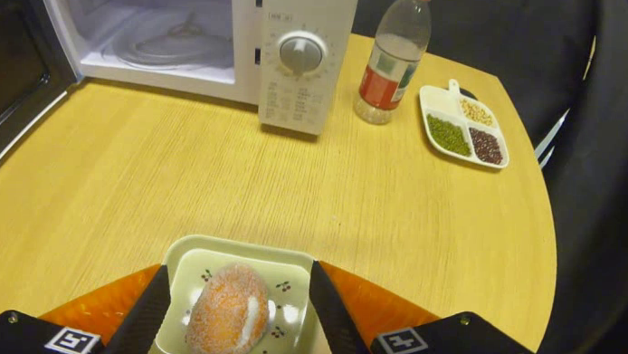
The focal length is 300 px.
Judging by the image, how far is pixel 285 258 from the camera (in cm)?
27.1

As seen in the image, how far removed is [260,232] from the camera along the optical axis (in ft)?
0.94

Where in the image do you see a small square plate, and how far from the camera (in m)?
[285,352], 0.223 m

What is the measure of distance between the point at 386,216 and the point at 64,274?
363 mm

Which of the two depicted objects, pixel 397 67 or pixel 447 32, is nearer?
pixel 397 67

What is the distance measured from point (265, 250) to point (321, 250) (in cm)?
5.8

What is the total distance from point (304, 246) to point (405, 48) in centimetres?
26.7

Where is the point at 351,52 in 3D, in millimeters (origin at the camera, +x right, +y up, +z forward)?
(82, 260, 504)

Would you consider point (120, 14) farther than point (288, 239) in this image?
Yes

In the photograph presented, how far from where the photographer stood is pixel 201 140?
336 millimetres

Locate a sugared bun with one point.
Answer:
(226, 314)

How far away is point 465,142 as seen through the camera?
396mm

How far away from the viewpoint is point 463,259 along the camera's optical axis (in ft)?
1.01

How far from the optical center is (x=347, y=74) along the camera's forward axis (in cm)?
45.9

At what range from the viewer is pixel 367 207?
1.075 ft

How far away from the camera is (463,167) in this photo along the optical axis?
1.269ft

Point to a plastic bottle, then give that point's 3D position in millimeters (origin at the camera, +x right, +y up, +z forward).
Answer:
(392, 58), at (99, 150, 306)

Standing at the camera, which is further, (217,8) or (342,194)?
(217,8)

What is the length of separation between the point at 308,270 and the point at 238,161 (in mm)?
161

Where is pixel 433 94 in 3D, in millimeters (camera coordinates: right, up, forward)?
(211, 148, 447)

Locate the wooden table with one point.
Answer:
[204, 180]
